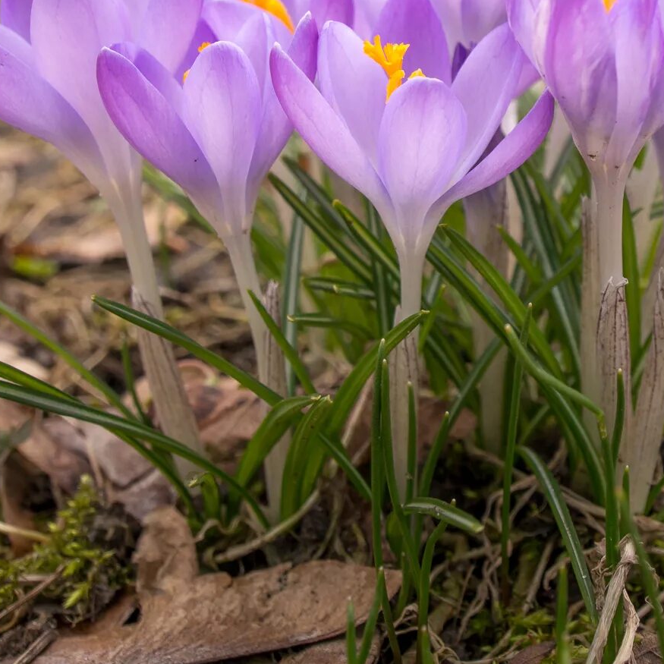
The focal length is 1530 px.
camera-to-light purple petal at pixel (579, 58) distance: 25 cm
closer one (the crocus bloom at pixel (617, 39), the white flower stem at pixel (152, 343)): the crocus bloom
depth at the clump of crocuses at pixel (486, 69): 26 cm
